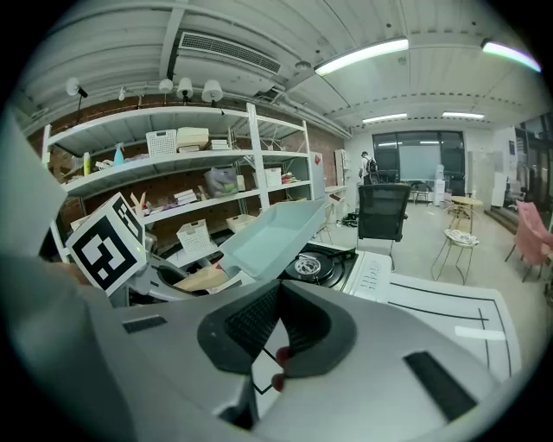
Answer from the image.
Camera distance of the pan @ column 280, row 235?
Approx. 30 centimeters

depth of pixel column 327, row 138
Approx. 367 centimeters

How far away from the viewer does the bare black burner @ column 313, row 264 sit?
Approx. 34 centimeters

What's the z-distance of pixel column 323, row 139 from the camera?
Approx. 351 centimeters

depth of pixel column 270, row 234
Approx. 31 centimeters

